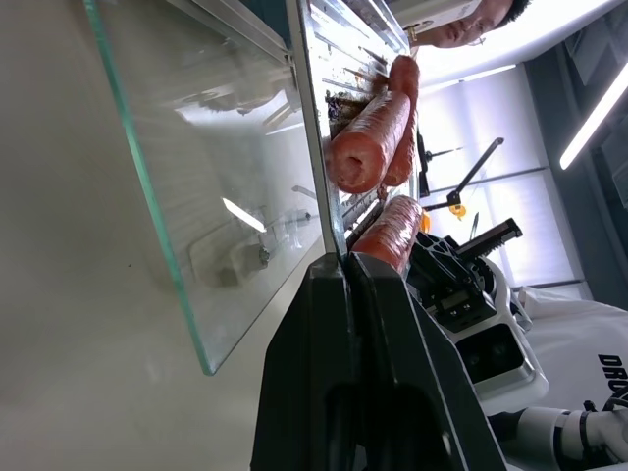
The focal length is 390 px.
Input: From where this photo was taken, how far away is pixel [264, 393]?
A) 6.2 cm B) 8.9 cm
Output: A
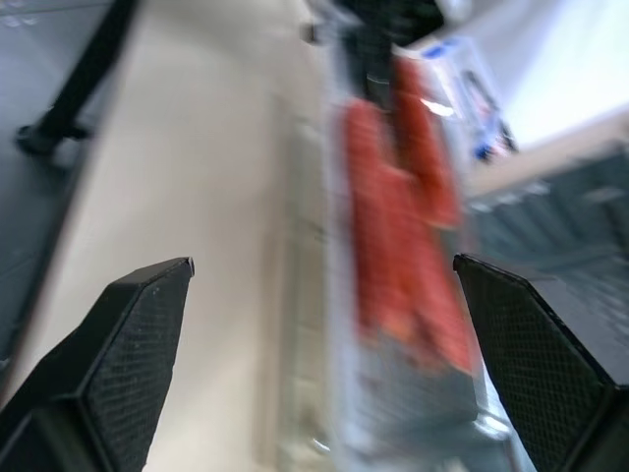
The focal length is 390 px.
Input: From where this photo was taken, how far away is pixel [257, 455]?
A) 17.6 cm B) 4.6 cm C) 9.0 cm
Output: A
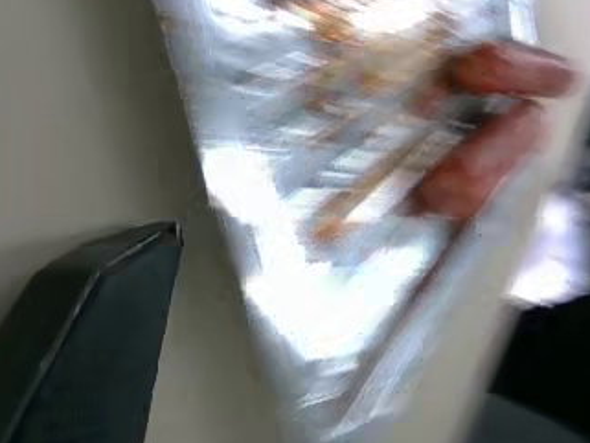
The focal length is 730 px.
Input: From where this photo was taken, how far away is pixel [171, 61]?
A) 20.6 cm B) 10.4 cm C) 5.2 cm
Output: B
